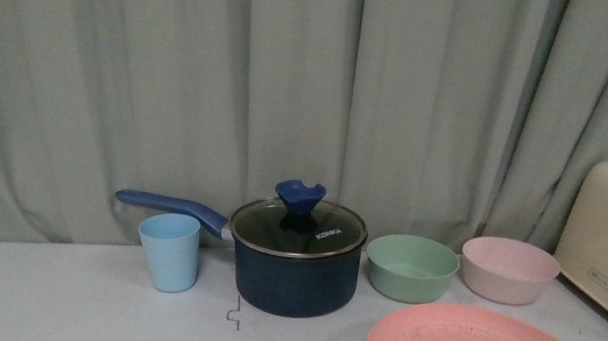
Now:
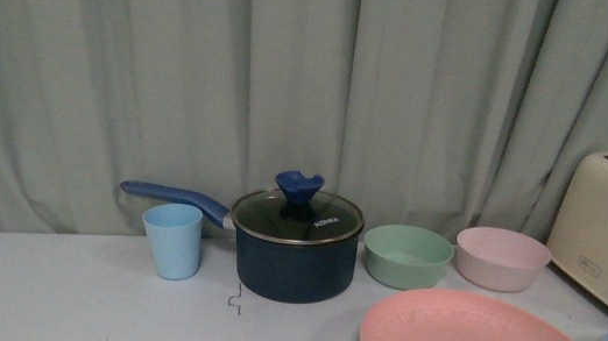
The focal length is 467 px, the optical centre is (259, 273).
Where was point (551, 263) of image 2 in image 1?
[560, 275]
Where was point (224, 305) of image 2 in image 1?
[222, 319]
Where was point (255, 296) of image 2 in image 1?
[255, 309]
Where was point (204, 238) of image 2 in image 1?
[202, 247]
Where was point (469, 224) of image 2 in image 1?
[475, 233]
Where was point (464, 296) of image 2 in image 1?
[471, 310]
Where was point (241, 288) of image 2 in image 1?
[240, 301]
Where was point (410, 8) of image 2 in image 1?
[415, 13]
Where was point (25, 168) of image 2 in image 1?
[17, 176]
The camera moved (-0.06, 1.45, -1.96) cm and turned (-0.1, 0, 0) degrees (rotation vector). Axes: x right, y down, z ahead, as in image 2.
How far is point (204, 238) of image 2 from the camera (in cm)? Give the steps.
Match in image 1: (202, 247)
Lens distortion: small
Corrected for the turn = (202, 247) rotated by (0.1, 0, 0) degrees = (202, 246)
Disparity in y = 246 - 238 = 8 px, too small to triangulate
Estimated depth ≈ 73.8 cm
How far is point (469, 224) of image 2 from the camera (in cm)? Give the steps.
Match in image 1: (475, 233)
Lens distortion: small
Corrected for the turn = (475, 233) rotated by (0.1, 0, 0) degrees = (475, 232)
Disparity in y = 232 - 224 = 8 px, too small to triangulate
Estimated depth ≈ 69.7 cm
